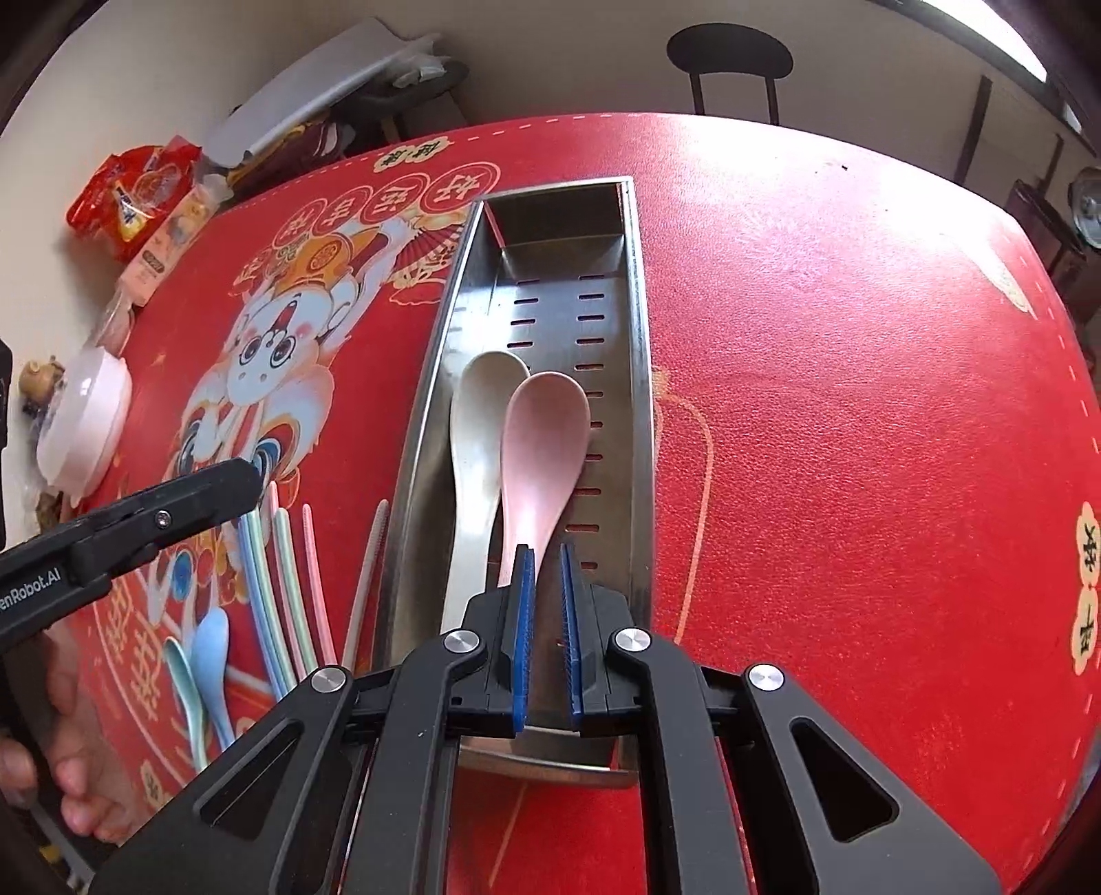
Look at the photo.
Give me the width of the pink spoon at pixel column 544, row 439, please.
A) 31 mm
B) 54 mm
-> A
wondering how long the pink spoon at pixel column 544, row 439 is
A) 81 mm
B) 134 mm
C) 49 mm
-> A
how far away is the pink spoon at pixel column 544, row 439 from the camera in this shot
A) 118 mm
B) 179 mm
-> B
